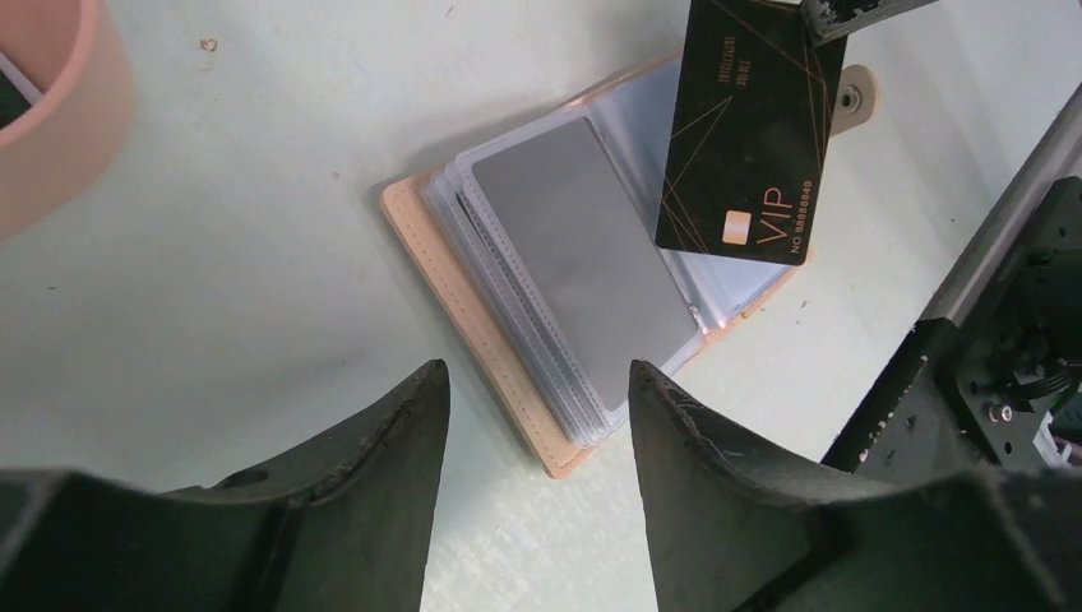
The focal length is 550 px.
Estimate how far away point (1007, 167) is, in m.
0.328
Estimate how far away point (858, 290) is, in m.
0.256
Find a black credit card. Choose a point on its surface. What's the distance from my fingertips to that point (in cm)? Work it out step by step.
Where the fingertips would meet: at (538, 373), depth ≈ 14.9 cm
Black credit card: at (757, 94), depth ≈ 18.3 cm
Forward = object depth - fingertip depth = 18.3 - 14.9 = 3.4 cm
Right of the fingertips ≈ 7.3 cm
Down from the fingertips ≈ -8.9 cm
Total distance = √(forward² + right² + down²) = √(3.4² + 7.3² + (-8.9)²) = 12.0 cm
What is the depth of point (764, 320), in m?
0.228
